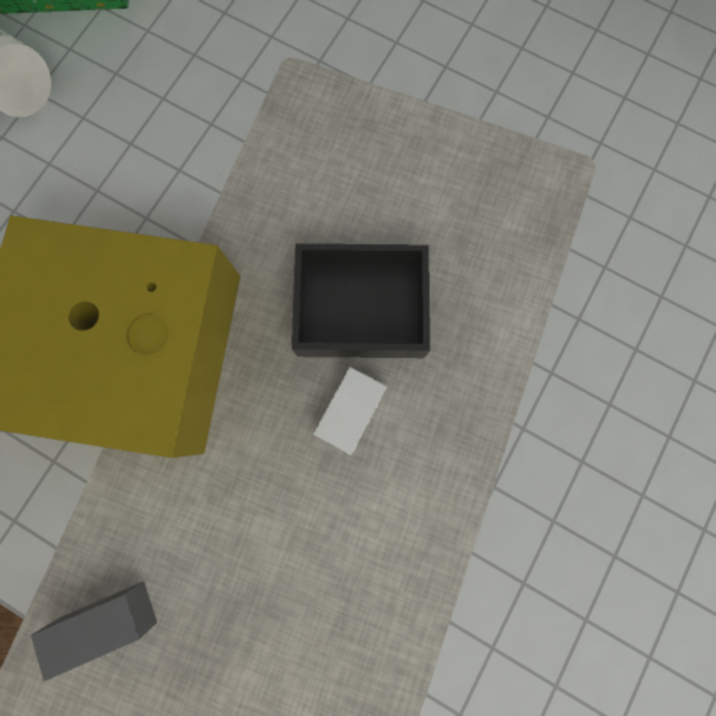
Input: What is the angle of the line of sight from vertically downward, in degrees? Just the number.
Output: 9
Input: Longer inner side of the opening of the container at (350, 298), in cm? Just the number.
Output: 10.1
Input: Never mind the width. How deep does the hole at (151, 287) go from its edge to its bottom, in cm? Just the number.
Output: 0.8
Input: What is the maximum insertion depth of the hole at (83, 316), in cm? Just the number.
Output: 3.2
